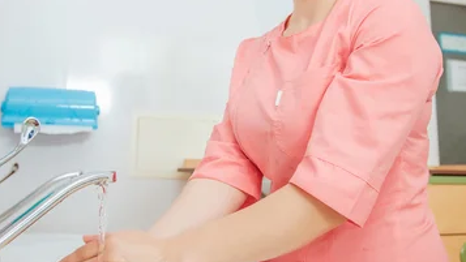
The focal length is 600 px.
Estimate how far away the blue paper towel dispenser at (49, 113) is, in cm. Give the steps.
Edges: (0, 108), (99, 113)
Real size ≈ 28.8 cm
Size in the image = √((99 − 0)² + (113 − 108)²) = 99 px
Depth = focal length × real size / size in the image = 600 × 28.8 / 99 = 174.5 cm
